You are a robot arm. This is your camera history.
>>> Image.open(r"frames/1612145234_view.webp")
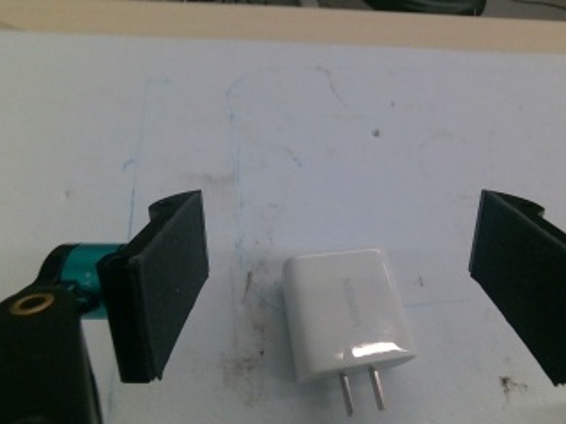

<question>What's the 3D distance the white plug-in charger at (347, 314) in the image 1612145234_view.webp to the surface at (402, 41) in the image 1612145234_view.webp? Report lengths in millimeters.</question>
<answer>247 millimeters.</answer>
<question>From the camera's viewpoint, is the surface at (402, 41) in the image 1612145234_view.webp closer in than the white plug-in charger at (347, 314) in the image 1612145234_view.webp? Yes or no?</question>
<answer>No.</answer>
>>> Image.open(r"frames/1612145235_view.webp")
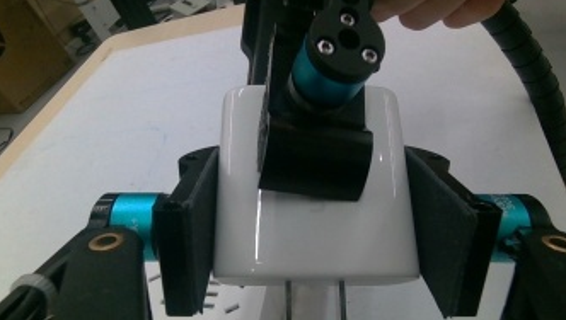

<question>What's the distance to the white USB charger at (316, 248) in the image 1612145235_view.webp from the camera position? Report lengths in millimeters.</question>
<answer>75 millimeters.</answer>
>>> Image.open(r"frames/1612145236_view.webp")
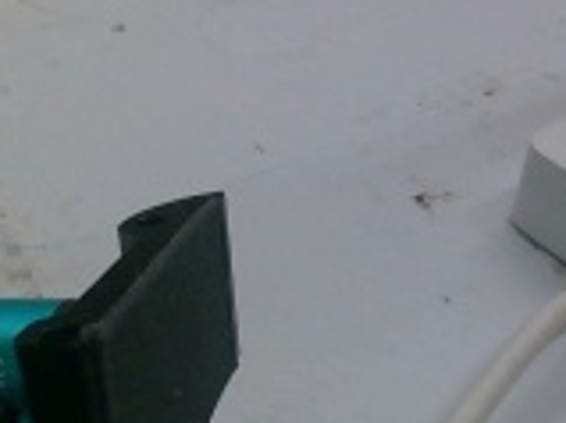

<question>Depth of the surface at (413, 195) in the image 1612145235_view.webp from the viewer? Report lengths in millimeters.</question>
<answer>87 millimeters.</answer>
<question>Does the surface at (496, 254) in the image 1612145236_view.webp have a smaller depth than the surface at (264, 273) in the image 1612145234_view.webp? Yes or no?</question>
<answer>No.</answer>
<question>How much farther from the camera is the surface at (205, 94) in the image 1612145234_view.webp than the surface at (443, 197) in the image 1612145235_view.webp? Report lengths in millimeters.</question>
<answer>177 millimeters.</answer>
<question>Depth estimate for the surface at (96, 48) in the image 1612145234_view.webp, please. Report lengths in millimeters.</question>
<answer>267 millimeters.</answer>
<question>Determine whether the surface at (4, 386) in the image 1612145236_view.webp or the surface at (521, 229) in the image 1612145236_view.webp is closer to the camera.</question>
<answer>The surface at (4, 386) in the image 1612145236_view.webp.</answer>
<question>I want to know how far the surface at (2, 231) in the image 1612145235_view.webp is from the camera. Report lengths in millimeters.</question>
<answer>331 millimeters.</answer>
